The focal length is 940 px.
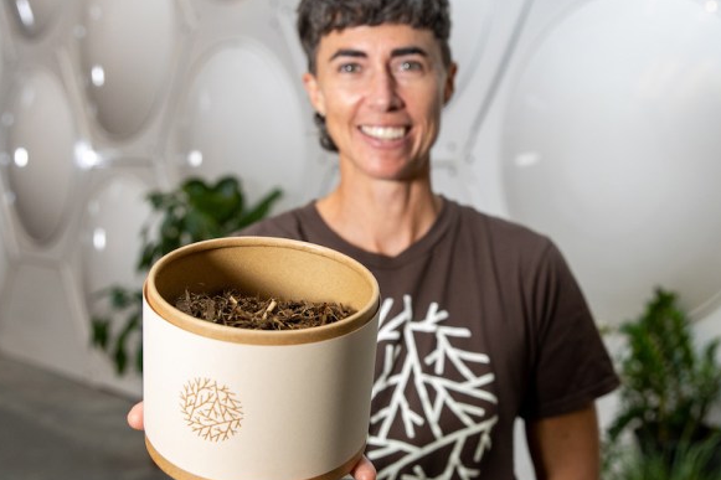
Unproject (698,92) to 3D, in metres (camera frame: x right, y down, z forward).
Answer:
(0.87, -0.38, 2.36)

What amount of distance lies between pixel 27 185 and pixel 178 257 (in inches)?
195

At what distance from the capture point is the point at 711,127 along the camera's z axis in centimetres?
234

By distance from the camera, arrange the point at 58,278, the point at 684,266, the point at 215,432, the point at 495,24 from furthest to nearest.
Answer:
the point at 58,278
the point at 495,24
the point at 684,266
the point at 215,432

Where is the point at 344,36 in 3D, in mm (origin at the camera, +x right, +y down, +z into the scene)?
(-16, -219, 1034)

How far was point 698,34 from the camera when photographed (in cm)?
237

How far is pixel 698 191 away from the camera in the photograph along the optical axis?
7.79ft

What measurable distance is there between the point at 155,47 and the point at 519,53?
2057mm

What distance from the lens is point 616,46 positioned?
2.53 meters

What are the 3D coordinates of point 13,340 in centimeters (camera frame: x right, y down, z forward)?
(-202, 60, 570)

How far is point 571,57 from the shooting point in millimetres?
2648

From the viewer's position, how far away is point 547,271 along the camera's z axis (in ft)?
3.40

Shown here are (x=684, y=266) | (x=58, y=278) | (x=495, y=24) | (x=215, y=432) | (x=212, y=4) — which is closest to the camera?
(x=215, y=432)

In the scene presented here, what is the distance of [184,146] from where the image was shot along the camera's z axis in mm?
4188

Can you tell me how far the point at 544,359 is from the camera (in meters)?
1.05

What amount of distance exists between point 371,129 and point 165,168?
347cm

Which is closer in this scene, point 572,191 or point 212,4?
point 572,191

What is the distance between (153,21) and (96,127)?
758mm

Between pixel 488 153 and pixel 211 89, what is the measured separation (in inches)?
59.4

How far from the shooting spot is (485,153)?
2.96 metres

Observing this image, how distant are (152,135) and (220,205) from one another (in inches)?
44.3

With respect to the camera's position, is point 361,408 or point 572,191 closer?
point 361,408
